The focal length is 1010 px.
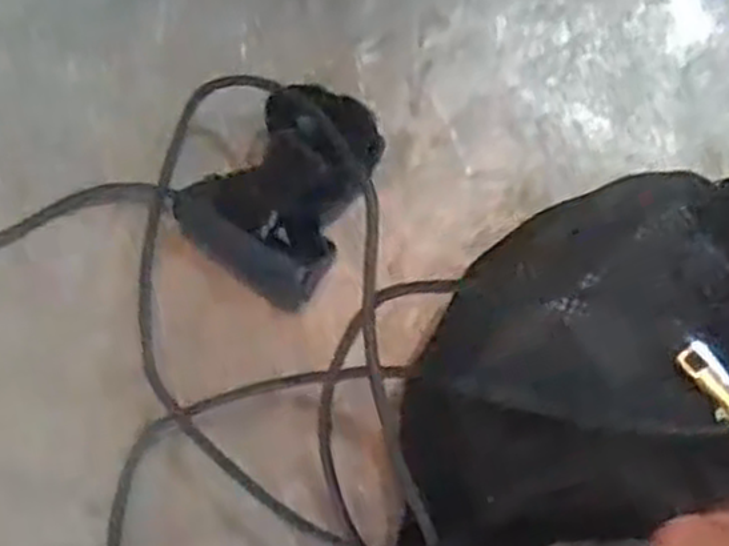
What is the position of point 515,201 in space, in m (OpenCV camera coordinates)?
(0.071, -0.034, 0.478)

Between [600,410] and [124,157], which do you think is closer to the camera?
[600,410]

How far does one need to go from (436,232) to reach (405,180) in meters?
0.029

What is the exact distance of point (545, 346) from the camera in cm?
40.9

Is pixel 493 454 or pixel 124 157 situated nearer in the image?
pixel 493 454

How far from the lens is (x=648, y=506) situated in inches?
15.05

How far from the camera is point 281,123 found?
43.9 cm

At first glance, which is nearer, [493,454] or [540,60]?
[493,454]

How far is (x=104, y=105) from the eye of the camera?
1.580 ft

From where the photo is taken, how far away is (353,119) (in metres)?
0.453

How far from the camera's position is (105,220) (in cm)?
46.9

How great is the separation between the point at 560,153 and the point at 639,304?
97mm

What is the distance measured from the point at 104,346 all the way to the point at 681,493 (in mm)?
254

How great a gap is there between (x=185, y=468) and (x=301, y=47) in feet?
0.670

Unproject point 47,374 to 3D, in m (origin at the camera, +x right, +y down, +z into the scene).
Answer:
(-0.143, 0.046, 0.457)

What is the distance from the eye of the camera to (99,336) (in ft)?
1.510

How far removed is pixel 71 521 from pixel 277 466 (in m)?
0.093

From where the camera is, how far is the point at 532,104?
1.582 feet

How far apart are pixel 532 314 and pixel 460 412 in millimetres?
51

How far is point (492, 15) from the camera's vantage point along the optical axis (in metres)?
0.487

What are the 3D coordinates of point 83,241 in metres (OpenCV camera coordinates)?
(-0.129, -0.014, 0.466)
